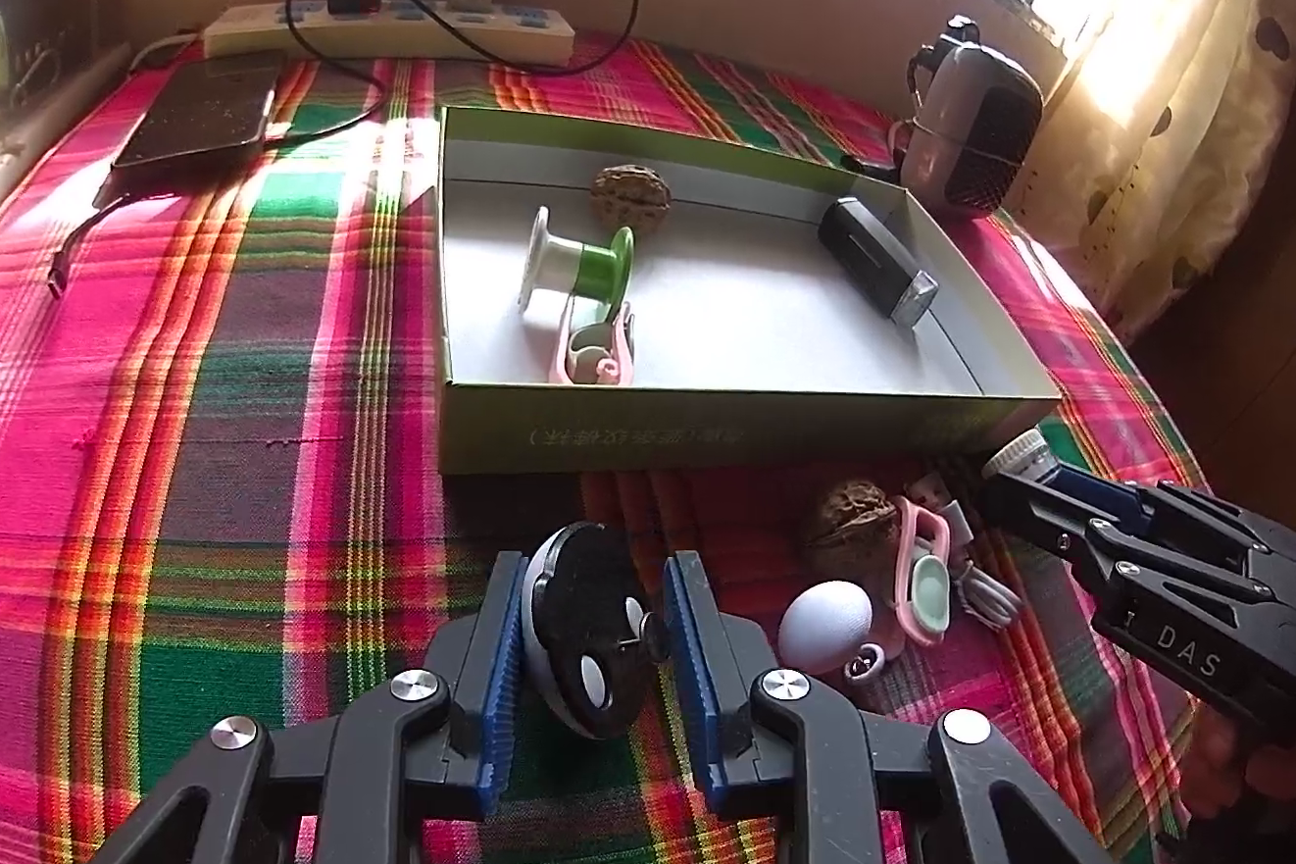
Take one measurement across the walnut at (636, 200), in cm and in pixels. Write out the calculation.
Physical size: about 3.0 cm
Opposite edges: (592, 193), (669, 206)
Size in pixels = sqrt((669 - 592)^2 + (206 - 193)^2) = 78 px
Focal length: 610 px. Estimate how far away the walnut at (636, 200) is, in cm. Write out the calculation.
Depth = focal length * physical size / size in pixels = 610 * 3.0 / 78 = 23.5 cm
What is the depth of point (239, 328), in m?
0.17
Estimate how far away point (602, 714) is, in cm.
10.1
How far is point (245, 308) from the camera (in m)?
0.17
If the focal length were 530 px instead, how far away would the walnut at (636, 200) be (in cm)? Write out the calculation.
Depth = focal length * physical size / size in pixels = 530 * 3.0 / 78 = 20.4 cm
